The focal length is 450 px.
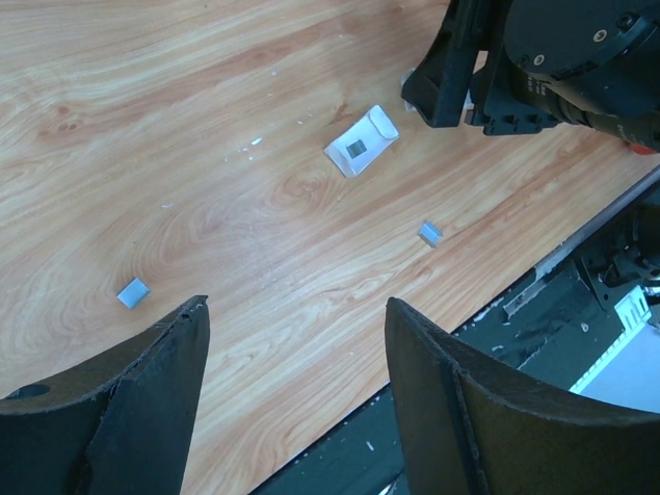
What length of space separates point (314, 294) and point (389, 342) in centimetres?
19.4

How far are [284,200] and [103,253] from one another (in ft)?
0.42

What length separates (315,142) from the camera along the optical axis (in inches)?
13.47

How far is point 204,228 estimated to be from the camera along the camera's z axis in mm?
301

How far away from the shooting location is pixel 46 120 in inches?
10.34

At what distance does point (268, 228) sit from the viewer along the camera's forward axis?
322 millimetres

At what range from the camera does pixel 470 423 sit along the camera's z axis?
0.08 meters

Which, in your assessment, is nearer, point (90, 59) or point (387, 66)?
point (90, 59)

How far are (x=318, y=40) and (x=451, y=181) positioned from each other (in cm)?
16.1

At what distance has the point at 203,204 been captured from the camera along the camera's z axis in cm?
30.2

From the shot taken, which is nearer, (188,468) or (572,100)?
(572,100)

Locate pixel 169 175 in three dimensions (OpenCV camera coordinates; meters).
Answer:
(-0.107, -0.048, 0.293)

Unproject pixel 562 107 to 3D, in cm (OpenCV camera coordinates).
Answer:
(12.8, -7.7, 25.5)

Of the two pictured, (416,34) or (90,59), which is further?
(416,34)

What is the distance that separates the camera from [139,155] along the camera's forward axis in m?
0.29

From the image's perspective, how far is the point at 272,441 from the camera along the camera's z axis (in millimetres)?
314

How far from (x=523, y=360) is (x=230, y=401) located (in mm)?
266
